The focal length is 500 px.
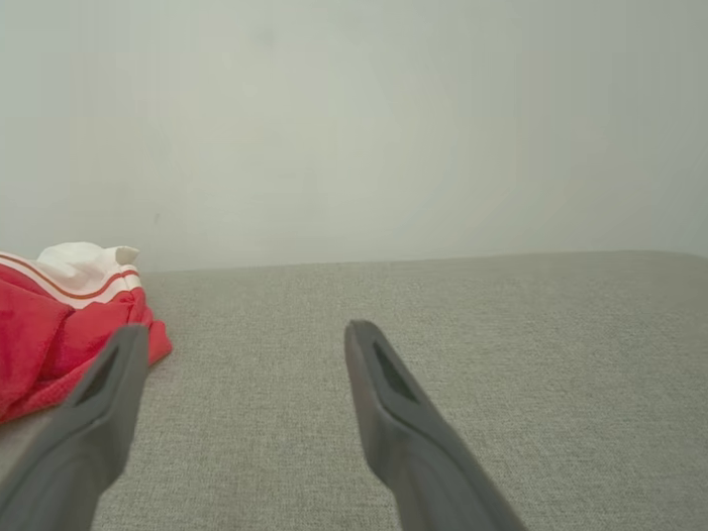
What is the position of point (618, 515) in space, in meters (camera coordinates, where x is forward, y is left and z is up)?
(0.218, -0.108, -0.103)

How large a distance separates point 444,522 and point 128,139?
55.4 centimetres

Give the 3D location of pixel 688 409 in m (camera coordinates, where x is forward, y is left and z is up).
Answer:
(0.280, -0.170, -0.075)

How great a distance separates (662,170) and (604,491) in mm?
483

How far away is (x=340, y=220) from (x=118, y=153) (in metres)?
0.27

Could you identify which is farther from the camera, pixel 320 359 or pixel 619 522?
pixel 320 359

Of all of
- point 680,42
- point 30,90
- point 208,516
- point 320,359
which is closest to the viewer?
point 208,516

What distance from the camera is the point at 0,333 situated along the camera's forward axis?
0.22 meters

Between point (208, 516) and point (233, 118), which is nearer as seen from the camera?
point (208, 516)

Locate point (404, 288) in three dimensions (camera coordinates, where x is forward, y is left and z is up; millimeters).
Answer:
(392, -37, -18)

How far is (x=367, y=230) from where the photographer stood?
60.4cm

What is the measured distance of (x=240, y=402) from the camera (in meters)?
0.26

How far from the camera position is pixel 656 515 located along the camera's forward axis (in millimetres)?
220

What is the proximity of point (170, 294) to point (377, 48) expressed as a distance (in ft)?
1.06

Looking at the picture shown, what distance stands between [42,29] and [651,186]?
0.68m

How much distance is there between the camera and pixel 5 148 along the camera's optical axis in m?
0.51

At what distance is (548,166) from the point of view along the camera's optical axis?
589 mm

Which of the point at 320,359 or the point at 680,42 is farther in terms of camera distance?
the point at 680,42

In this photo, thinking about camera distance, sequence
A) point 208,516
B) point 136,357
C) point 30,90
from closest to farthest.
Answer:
point 136,357, point 208,516, point 30,90

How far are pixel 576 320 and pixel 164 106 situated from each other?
436 mm

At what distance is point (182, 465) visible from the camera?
217 millimetres

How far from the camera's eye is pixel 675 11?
529 mm

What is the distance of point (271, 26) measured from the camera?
0.49 m
